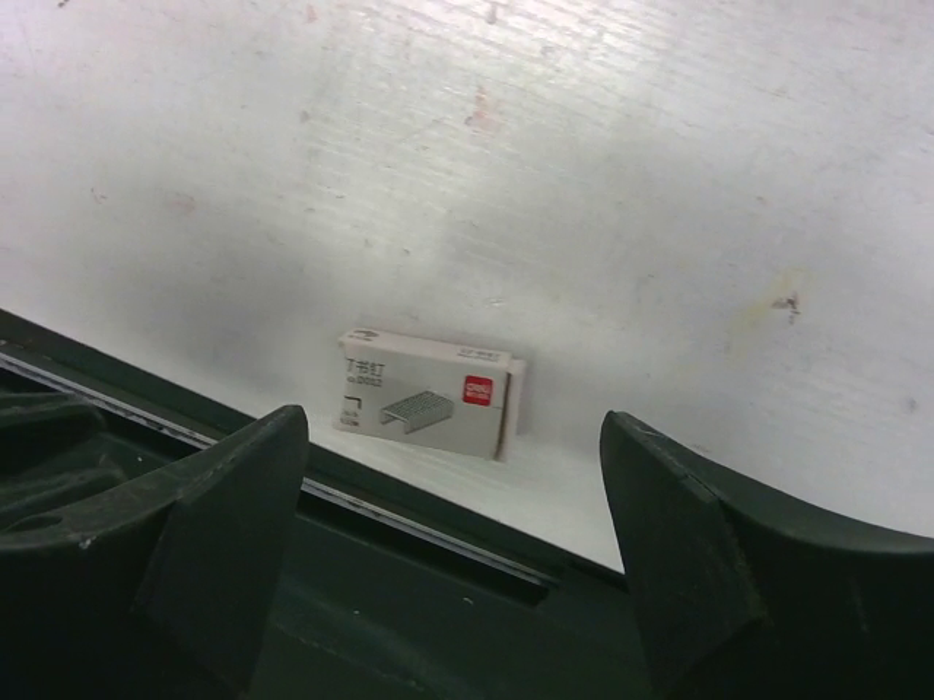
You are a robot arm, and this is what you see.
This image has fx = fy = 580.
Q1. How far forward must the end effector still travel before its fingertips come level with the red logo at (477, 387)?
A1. 18 mm

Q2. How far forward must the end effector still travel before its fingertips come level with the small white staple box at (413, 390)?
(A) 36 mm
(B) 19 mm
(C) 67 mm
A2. B

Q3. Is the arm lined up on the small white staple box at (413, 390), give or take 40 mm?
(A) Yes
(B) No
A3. A

